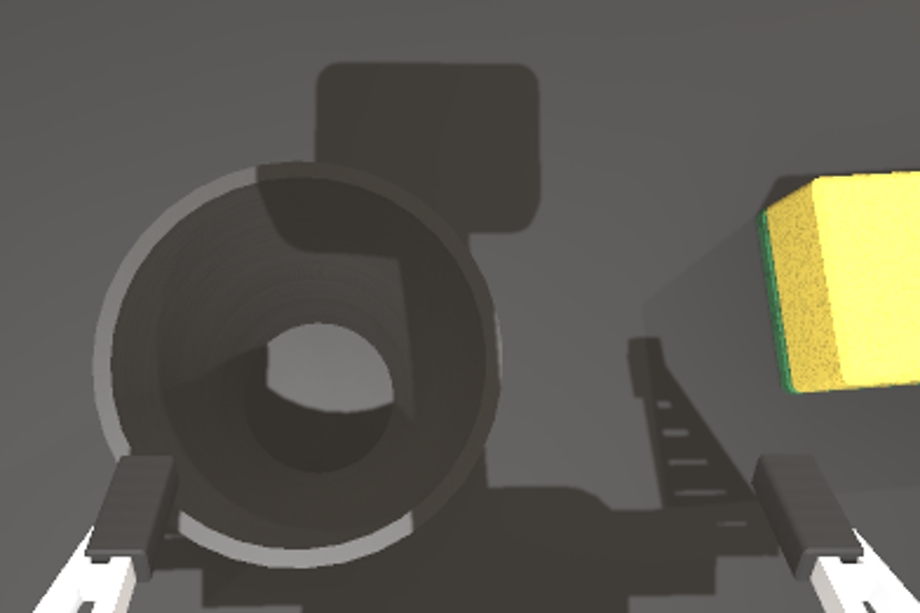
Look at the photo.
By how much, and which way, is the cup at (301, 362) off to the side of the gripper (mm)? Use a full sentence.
The off-center distance of the cup at (301, 362) from the gripper centerline is 41 millimetres left.
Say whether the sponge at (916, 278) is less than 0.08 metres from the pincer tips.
no
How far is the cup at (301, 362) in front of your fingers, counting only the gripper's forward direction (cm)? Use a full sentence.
To be level with the cup at (301, 362), the gripper must still advance 10.3 centimetres.
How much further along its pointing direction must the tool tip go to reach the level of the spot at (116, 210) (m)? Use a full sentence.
To be level with the spot at (116, 210), the gripper must still advance 0.135 metres.
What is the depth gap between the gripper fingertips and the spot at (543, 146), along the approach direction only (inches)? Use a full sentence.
The forward distance from the fingertips along the gripper's pointing direction to the spot at (543, 146) is 6.2 inches.
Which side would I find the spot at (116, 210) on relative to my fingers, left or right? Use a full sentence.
The lateral correction needed for the spot at (116, 210) is to the left.
